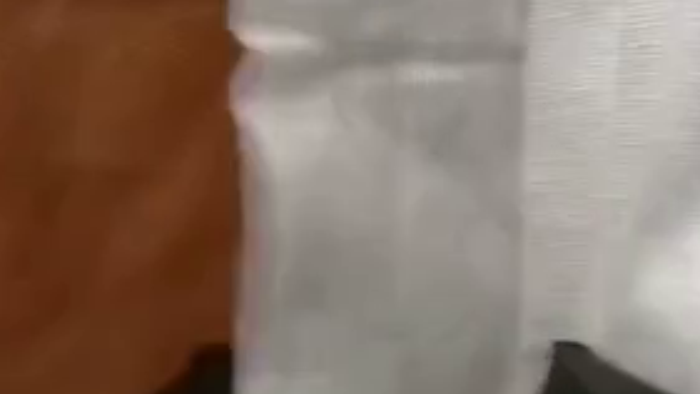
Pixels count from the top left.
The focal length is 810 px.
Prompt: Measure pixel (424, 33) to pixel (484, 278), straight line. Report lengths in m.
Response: Around 0.029 m, point to point.

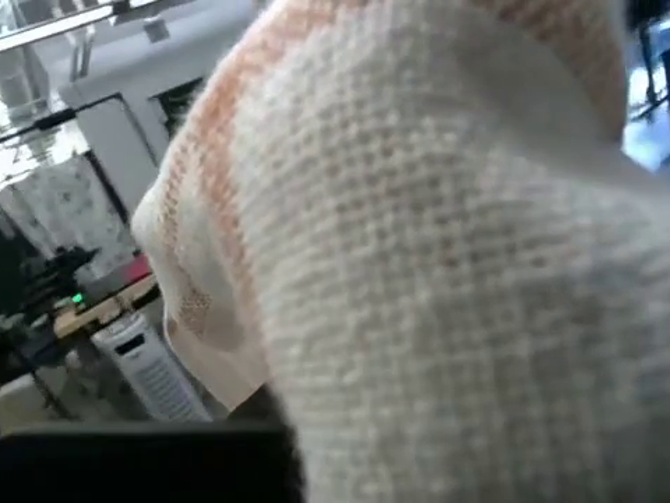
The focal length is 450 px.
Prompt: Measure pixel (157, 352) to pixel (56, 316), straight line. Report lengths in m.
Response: Around 1.354 m, point to point.

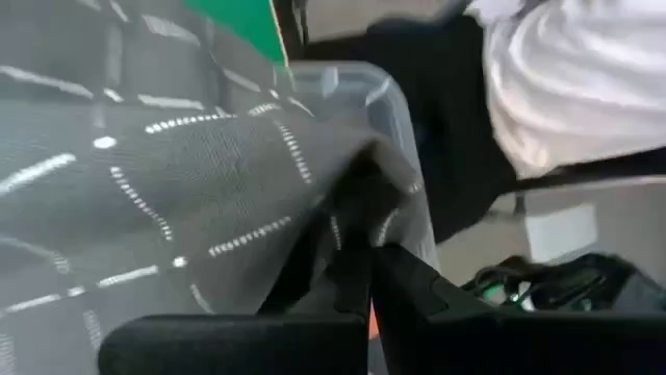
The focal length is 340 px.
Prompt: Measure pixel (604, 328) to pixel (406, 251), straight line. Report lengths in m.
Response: Around 0.054 m, point to point.

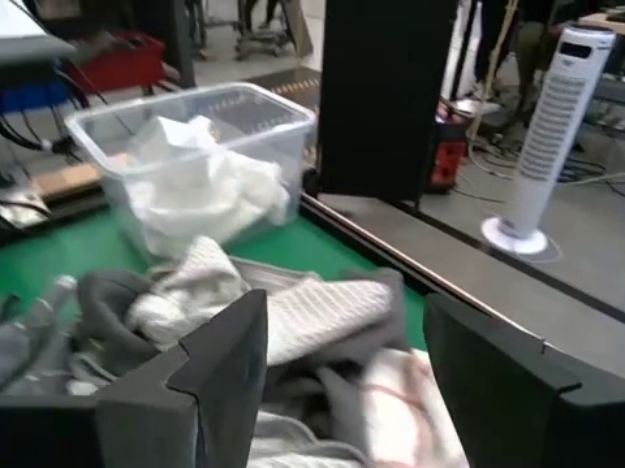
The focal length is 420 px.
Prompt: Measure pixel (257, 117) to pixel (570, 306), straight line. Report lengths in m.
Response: Around 1.611 m, point to point.

